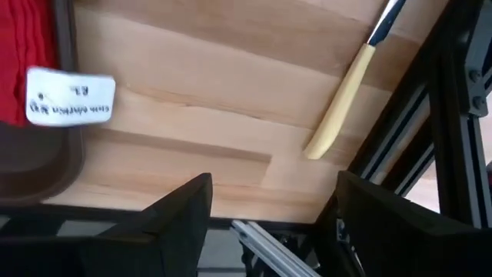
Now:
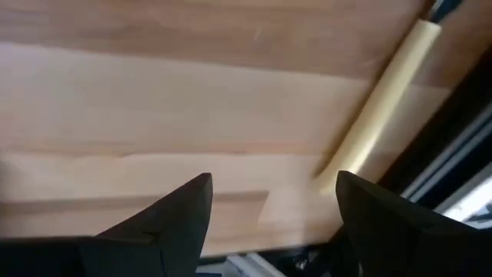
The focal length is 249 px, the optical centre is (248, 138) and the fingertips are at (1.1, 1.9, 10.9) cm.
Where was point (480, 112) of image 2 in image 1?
[402, 110]
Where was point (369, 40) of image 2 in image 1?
[338, 50]
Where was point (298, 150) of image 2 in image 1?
[293, 122]
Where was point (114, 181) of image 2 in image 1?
[175, 126]
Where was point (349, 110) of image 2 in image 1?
[326, 97]
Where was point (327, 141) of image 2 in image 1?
[312, 119]
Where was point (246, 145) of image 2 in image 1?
[261, 111]
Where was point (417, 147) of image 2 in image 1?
[371, 136]
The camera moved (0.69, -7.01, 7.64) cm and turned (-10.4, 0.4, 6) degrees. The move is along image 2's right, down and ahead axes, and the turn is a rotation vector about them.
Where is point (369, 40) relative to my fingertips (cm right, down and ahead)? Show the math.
Match in image 1: (338, 50)
Lens distortion: small
Corrected for the turn = (338, 50) rotated by (10.4, -0.4, -6) degrees = (331, -15)
Parallax in y = -15 - 40 = -55 px
Pixels from centre = -15 - 138 = -153 px
Depth = (focal length * move down - pixels from centre * move ahead) / parallax = (249 * (-7.01) - (-153) * 7.64) / (-55) = (-1745.49 - (-1168.92)) / (-55) = -576.57 / (-55) = 10.5 cm
Right of the camera = (x - centre x) * depth / focal length = (369 - 248) * 10.5 / 249 = 5.1 cm
Down from the camera = (y - centre y) * depth / focal length = (40 - 138) * 10.5 / 249 = -4.1 cm
From the fingertips = (right, down, depth) - fingertips = (5.1, -4.1, 10.5) - (1.1, 1.9, 10.9) = (4.0, -6.0, -0.4) cm
Would closing now pinch that exact spot? no
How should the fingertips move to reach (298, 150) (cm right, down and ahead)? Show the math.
Match in image 1: (293, 122)
Lens distortion: small
Corrected for the turn = (293, 122) rotated by (10.4, -0.4, -6) degrees = (288, 71)
Parallax in y = 71 - 150 = -79 px
Pixels from centre = 71 - 138 = -67 px
Depth = (focal length * move down - pixels from centre * move ahead) / parallax = (249 * (-7.01) - (-67) * 7.64) / (-79) = (-1745.49 - (-511.88)) / (-79) = -1233.61 / (-79) = 15.6 cm
Right of the camera = (x - centre x) * depth / focal length = (298 - 248) * 15.6 / 249 = 3.1 cm
Down from the camera = (y - centre y) * depth / focal length = (150 - 138) * 15.6 / 249 = 0.8 cm
From the fingertips = (right, down, depth) - fingertips = (3.1, 0.8, 15.6) - (1.1, 1.9, 10.9) = (2.0, -1.1, 4.7) cm
Would closing now pinch that exact spot? no
